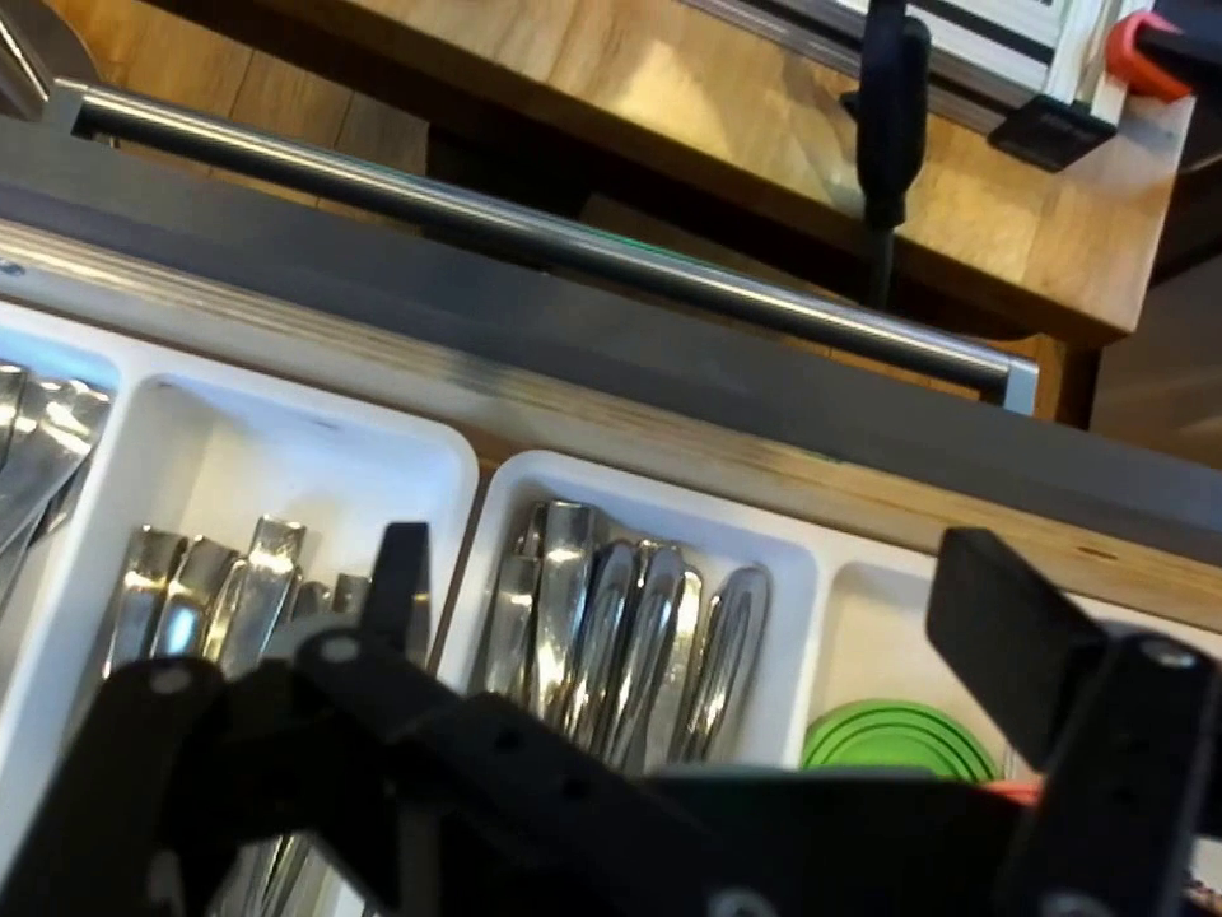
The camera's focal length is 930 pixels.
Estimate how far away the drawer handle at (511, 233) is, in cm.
29.8
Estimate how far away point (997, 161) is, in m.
0.43
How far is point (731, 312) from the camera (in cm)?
30.8
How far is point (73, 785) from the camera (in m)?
0.09
